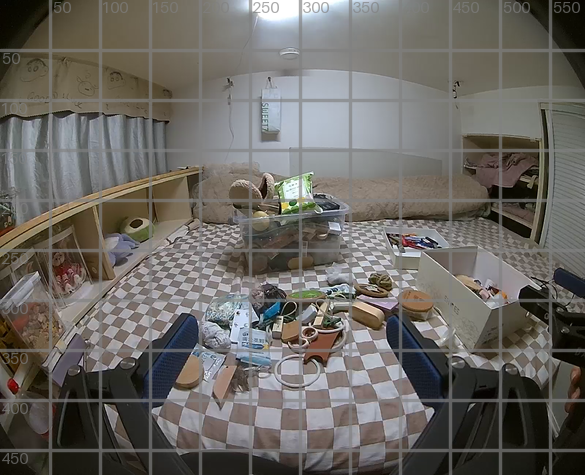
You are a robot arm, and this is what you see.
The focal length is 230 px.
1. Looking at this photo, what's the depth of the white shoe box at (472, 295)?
34.3 centimetres
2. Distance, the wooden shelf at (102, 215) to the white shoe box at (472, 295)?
126.3 centimetres
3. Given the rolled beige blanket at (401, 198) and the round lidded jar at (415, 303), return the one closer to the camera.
the round lidded jar
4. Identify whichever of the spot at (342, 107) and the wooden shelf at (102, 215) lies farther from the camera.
the spot at (342, 107)
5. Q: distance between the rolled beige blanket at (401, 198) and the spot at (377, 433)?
116.8 centimetres
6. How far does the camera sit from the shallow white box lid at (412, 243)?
86.3 centimetres
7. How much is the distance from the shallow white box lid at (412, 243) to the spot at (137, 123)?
158.3 centimetres
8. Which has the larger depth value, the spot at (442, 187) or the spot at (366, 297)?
the spot at (442, 187)
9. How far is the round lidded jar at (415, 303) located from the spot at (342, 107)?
131.4 centimetres
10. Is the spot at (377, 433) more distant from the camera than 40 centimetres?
no
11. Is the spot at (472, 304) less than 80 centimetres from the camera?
yes
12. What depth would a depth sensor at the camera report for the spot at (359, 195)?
118.6 centimetres
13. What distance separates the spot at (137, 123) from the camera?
91.9 centimetres
